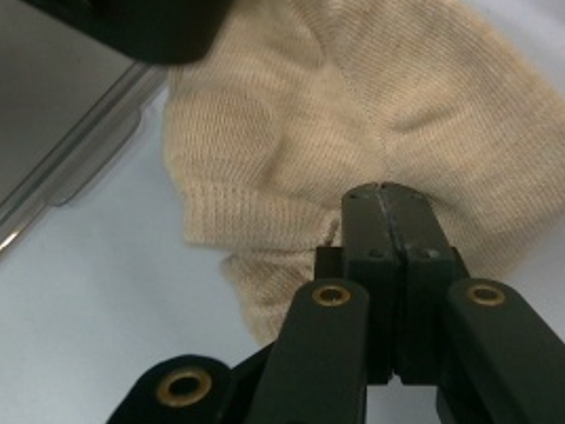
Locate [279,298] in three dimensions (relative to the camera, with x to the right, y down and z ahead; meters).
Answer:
(0.000, 0.018, 0.098)

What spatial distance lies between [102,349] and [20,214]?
5.8 centimetres

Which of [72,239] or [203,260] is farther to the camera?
[72,239]

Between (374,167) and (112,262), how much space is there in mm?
93

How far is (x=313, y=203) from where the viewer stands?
96 mm

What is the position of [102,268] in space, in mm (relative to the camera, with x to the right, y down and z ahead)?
(-55, 17, 150)

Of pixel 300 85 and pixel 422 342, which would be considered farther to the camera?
pixel 300 85

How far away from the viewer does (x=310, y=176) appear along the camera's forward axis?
9.5 centimetres

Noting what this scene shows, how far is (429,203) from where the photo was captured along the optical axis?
0.083m

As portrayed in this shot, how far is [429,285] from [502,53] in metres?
0.043

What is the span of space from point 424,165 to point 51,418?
129 mm

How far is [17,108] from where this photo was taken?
0.180 m

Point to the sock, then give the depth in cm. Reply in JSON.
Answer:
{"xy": [361, 104], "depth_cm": 9.4}

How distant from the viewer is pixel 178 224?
0.143 metres

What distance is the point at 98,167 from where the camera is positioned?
0.523ft

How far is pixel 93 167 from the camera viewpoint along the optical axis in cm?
15.9

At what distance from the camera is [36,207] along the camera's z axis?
0.540 ft

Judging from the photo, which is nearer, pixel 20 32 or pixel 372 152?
pixel 372 152
